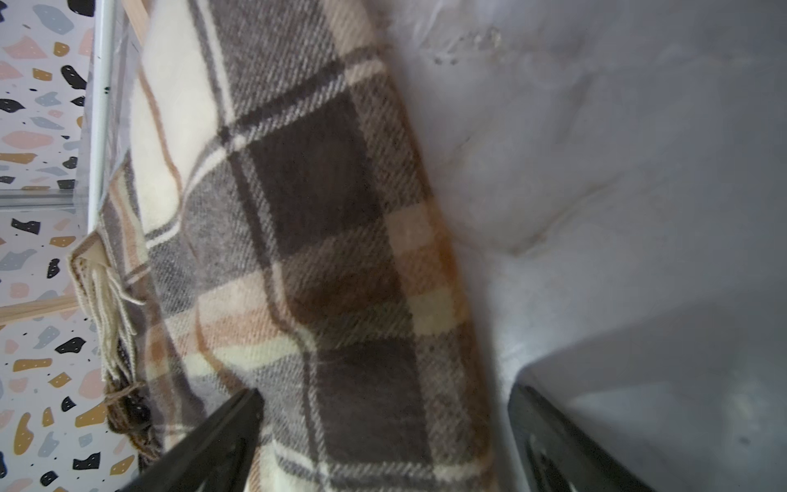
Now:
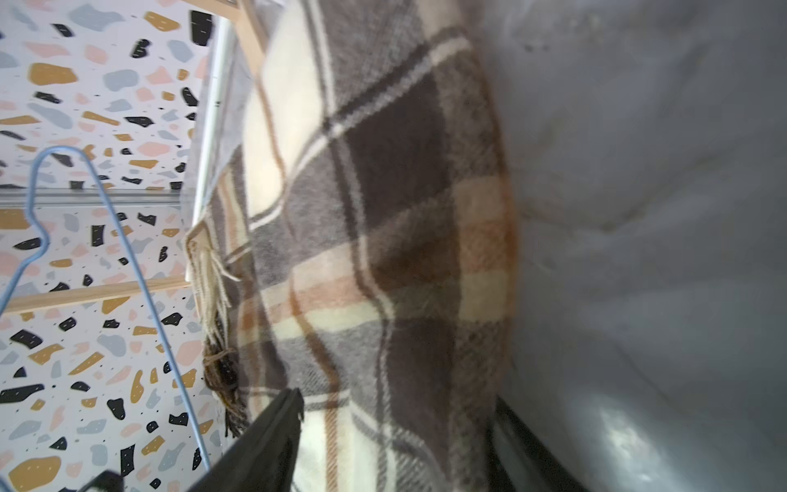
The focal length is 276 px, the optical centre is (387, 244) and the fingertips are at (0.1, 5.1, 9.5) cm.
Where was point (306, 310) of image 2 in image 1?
[213, 346]
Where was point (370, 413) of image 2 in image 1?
[303, 452]
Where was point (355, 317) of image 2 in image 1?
[271, 352]
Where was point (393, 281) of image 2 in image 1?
[312, 314]
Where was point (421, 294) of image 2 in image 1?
[348, 323]
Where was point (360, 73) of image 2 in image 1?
[264, 80]
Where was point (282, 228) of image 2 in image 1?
[184, 247]
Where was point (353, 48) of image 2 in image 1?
[253, 51]
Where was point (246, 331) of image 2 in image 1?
[156, 362]
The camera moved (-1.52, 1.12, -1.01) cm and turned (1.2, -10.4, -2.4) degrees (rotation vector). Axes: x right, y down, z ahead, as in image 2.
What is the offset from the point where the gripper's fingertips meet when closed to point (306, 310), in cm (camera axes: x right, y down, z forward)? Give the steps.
In image 1: (213, 346)
Lens distortion: small
With the camera's turn undone = (213, 346) rotated by (-1.2, 10.4, 2.4) degrees = (272, 337)
Shift in x = 272 − 306 = -34 px
Pixels from centre = 272 − 387 = -115 px
Depth = (focal length × move right − pixels from centre × move ahead) ÷ shift = (276 × (-1.52) − (-115) × (-1.01)) ÷ (-34) = (-419.52 − 116.15) ÷ (-34) = -535.67 ÷ (-34) = 15.8 cm
Right of the camera ≈ -4.6 cm
Down from the camera ≈ 3.5 cm
Offset = (right, down, depth) − fingertips = (-4.6, 3.5, 15.8) − (0.1, 5.1, 9.5) = (-4.7, -1.6, 6.3) cm
Is that point where the fingertips would close? no
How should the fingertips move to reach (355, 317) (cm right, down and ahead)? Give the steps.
In image 1: (271, 352)
Lens distortion: small
With the camera's turn undone = (271, 352) rotated by (-1.2, 10.4, 2.4) degrees = (321, 349)
Shift in x = 321 − 355 = -34 px
Pixels from centre = 321 − 387 = -66 px
Depth = (focal length × move right − pixels from centre × move ahead) ÷ shift = (276 × (-1.52) − (-66) × (-1.01)) ÷ (-34) = (-419.52 − 66.66) ÷ (-34) = -486.18 ÷ (-34) = 14.3 cm
Right of the camera ≈ -1.7 cm
Down from the camera ≈ 3.5 cm
Offset = (right, down, depth) − fingertips = (-1.7, 3.5, 14.3) − (0.1, 5.1, 9.5) = (-1.8, -1.6, 4.8) cm
Is that point where the fingertips would close? no
